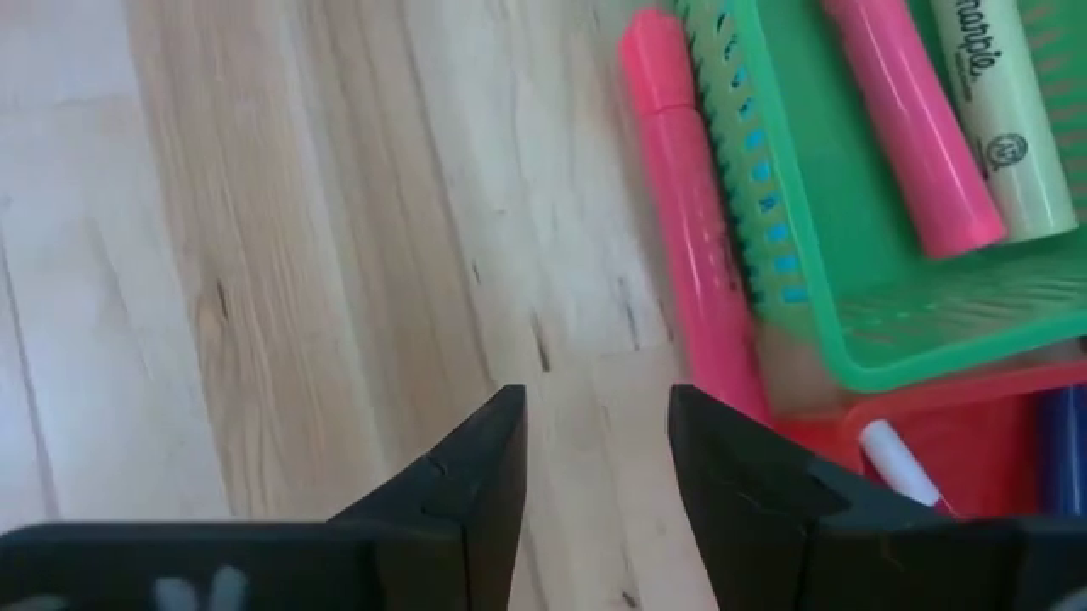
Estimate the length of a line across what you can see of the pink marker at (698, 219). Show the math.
Physical span ≈ 1.6 cm
Edge pixels: (661, 228), (722, 214)
Span in pixels = √((722 − 661)² + (228 − 214)²) = 63 px
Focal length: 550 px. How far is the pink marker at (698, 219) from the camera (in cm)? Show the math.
Depth = focal length × physical span ÷ span in pixels = 550 × 1.6 ÷ 63 = 14.0 cm
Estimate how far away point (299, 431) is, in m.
0.152
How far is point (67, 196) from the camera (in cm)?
15.1
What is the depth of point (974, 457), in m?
0.160
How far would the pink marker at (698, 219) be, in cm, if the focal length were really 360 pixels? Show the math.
Depth = focal length × physical span ÷ span in pixels = 360 × 1.6 ÷ 63 = 9.1 cm
